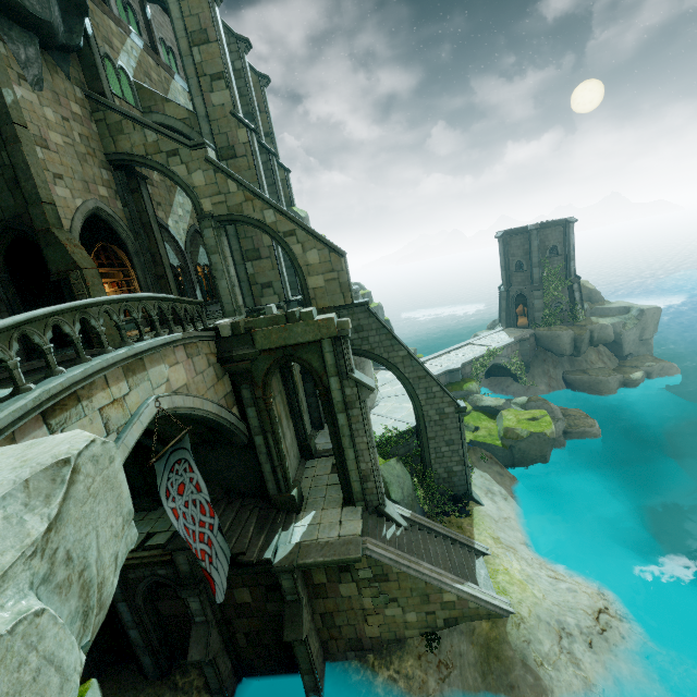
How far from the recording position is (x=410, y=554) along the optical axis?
42.8ft

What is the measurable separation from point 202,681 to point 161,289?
16.3 metres

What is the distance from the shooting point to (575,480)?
21938mm

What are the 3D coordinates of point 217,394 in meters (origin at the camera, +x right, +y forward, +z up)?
(-4.66, 12.37, -1.64)

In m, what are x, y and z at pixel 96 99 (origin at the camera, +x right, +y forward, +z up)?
(-10.51, 14.52, 10.37)

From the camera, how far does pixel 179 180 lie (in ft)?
50.0

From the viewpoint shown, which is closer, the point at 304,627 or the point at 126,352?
the point at 126,352

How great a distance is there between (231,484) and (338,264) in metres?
10.6

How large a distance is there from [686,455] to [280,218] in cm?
3739

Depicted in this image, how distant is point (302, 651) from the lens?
12.0 meters

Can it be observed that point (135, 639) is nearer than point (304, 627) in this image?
No

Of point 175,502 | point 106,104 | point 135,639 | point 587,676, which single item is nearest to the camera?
point 175,502

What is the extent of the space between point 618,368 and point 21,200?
41.5m

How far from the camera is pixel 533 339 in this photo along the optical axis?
3322 centimetres

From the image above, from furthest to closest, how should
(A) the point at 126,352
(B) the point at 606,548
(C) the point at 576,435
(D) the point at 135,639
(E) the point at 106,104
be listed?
(C) the point at 576,435 → (B) the point at 606,548 → (E) the point at 106,104 → (D) the point at 135,639 → (A) the point at 126,352

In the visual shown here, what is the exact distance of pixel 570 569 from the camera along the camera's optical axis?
604 inches

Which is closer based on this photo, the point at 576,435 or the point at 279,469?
the point at 279,469

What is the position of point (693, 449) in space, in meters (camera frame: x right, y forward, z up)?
(29.63, 29.95, -8.66)

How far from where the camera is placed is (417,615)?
12.6 metres

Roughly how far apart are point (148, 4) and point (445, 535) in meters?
34.8

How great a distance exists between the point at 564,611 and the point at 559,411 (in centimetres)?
1522

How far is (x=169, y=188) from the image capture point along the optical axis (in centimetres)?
1992

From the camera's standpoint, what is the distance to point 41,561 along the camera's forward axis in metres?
3.24
